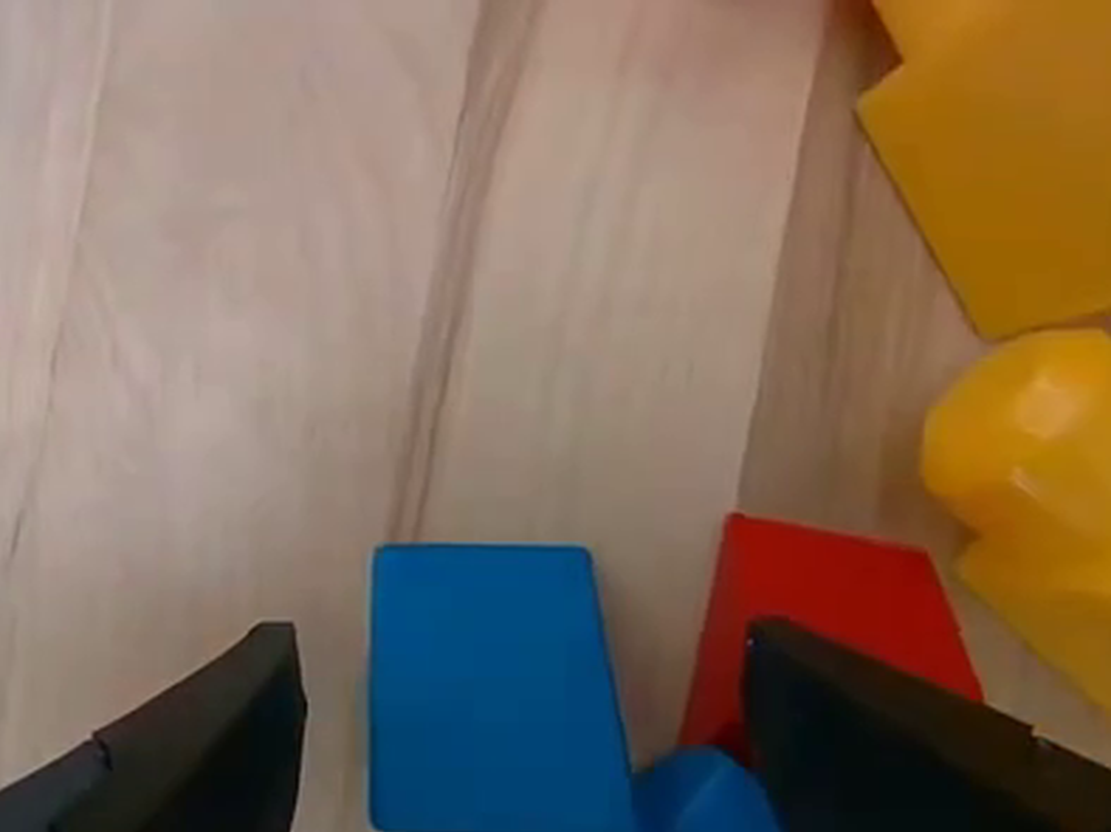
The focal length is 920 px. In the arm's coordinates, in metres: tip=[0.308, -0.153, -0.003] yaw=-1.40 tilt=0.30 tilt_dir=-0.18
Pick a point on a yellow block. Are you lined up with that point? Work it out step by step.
Yellow block: pixel (1106, 128)
Where the gripper would land: (520, 676)
Gap right in the picture ≈ 0.060 m
Gap up in the picture ≈ 0.061 m
Picture right, in the arm's axes = (cos(yaw), sin(yaw)) = (cos(-1.40), sin(-1.40)) = (0.170, -0.985)
Picture up, in the arm's axes = (-sin(yaw), cos(yaw)) = (0.985, 0.170)
Move = gap right × picture right + gap up × picture up = 0.060 × (0.170, -0.985) + 0.061 × (0.985, 0.170) = (0.070, -0.049) m
New position = tip + move = (0.308, -0.153) + (0.070, -0.049) = (0.378, -0.202) m
Distance to move = √(0.070² + (-0.049)²) = 0.085 m
Lined up (within 0.02 m)? 0.085 ≥ 0.02, so no
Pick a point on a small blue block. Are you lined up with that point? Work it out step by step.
Small blue block: pixel (486, 686)
Where the gripper would land: (520, 676)
Gap right in the picture ≈ -0.007 m
Gap up in the picture ≈ 0.001 m
Picture right, in the arm's axes = (cos(yaw), sin(yaw)) = (cos(-1.40), sin(-1.40)) = (0.170, -0.985)
Picture up, in the arm's axes = (-sin(yaw), cos(yaw)) = (0.985, 0.170)
Move = gap right × picture right + gap up × picture up = -0.007 × (0.170, -0.985) + 0.001 × (0.985, 0.170) = (0.000, 0.007) m
New position = tip + move = (0.308, -0.153) + (0.000, 0.007) = (0.308, -0.146) m
Distance to move = √(0.000² + 0.007²) = 0.007 m
Lined up (within 0.02 m)? 0.007 < 0.02, so yes
